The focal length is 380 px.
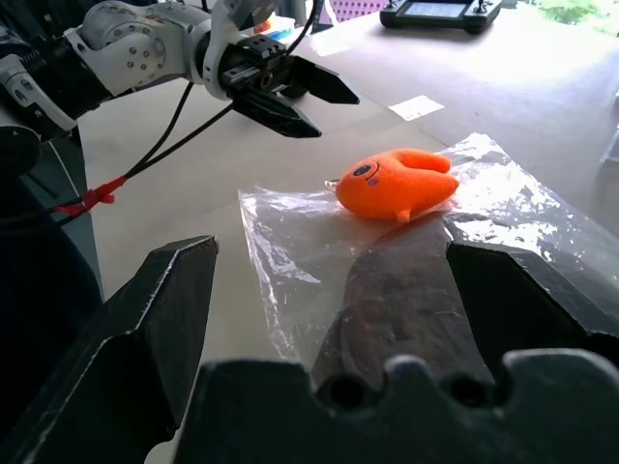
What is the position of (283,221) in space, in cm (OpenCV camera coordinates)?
(-1.8, -0.9, 35.2)

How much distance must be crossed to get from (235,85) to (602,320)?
0.283 m

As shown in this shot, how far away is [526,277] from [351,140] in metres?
0.395

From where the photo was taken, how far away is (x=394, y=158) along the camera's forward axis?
32.2 cm

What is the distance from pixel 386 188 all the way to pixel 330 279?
84mm

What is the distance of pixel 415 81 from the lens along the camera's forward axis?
535 mm

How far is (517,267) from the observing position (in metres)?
0.072

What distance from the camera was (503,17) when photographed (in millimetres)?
669

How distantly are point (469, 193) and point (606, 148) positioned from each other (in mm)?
163

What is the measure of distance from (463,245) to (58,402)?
0.285 ft

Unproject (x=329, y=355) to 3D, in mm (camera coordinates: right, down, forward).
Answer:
(16, 79, 242)

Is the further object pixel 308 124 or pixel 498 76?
pixel 498 76

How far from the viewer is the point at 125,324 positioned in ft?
0.192

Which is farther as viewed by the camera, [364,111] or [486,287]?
[364,111]

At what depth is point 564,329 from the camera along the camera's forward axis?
61 millimetres

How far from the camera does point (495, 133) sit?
1.369ft

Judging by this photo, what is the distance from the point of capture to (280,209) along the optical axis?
1.198 ft

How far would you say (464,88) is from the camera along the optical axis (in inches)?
19.74

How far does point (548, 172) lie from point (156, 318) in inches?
15.64

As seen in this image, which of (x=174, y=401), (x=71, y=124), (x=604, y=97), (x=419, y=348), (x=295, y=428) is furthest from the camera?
(x=604, y=97)

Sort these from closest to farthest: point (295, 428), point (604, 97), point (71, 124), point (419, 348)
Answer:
point (295, 428) < point (419, 348) < point (71, 124) < point (604, 97)

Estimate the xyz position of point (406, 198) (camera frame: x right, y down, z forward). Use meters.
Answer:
(0.080, -0.026, 0.299)

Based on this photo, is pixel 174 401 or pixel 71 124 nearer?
pixel 174 401
